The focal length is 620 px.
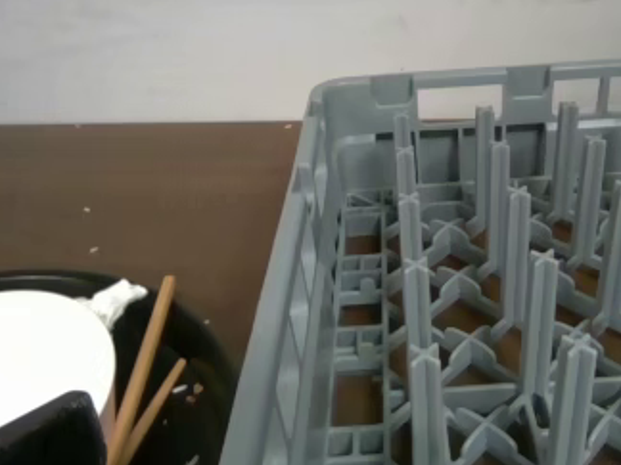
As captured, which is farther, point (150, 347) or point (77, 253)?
point (77, 253)

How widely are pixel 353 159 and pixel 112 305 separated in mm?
192

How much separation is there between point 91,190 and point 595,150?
0.43 meters

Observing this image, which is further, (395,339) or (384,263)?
(384,263)

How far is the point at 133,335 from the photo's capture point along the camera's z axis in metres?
0.38

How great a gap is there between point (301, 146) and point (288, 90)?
309mm

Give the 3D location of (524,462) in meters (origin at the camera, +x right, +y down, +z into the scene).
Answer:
(0.091, 0.098, 0.259)

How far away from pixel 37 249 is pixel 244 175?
0.17 metres

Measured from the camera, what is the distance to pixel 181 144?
2.108 ft

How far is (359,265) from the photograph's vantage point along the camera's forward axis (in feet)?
1.32

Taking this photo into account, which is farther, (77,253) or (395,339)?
(77,253)

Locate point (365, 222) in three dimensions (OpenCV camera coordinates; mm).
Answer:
(40, -7, 447)

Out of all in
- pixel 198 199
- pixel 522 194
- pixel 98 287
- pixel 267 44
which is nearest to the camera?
pixel 522 194

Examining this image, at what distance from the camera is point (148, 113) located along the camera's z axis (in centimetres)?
69.7

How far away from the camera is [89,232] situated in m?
0.51

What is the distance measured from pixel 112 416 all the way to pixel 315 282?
10.8cm

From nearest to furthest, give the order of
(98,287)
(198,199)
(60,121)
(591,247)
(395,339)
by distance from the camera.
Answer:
(395,339)
(591,247)
(98,287)
(198,199)
(60,121)

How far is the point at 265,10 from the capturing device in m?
0.61

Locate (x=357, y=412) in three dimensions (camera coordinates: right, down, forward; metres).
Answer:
(0.024, 0.087, 0.307)

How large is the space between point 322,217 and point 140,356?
0.393 feet

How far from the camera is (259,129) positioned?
2.146 ft

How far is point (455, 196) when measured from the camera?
1.510 feet

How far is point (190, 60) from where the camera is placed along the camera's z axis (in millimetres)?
653
